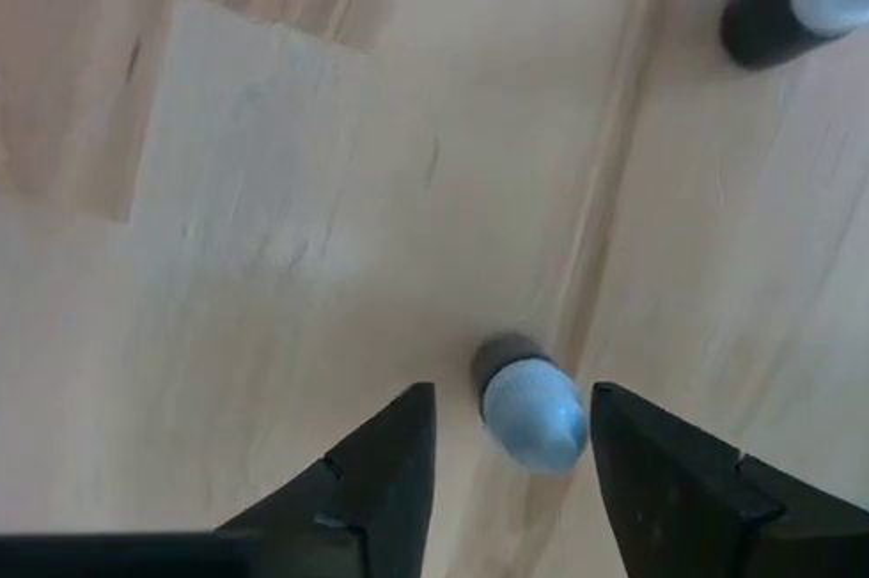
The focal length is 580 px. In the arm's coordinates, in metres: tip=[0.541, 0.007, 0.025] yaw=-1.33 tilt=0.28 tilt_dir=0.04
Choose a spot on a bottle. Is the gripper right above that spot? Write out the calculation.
Bottle: at (527, 406)
Spot straight below the gripper: (527, 413)
Offset right in the image ~ -0.001 m
Offset up in the image ~ 0.002 m
Image right, in the arm's axes = (cos(yaw), sin(yaw)) = (cos(-1.33), sin(-1.33)) = (0.238, -0.971)
Image up, in the arm's axes = (-sin(yaw), cos(yaw)) = (0.971, 0.238)
Move = offset right * image right + offset up * image up = -0.001 * (0.238, -0.971) + 0.002 * (0.971, 0.238) = (0.002, 0.001) m
Goal = tip + move = (0.541, 0.007) + (0.002, 0.001) = (0.543, 0.008) m
Distance to move = sqrt(0.002**2 + 0.001**2) = 0.002 m
Lined up (within 0.02 m)? 0.002 < 0.02, so yes
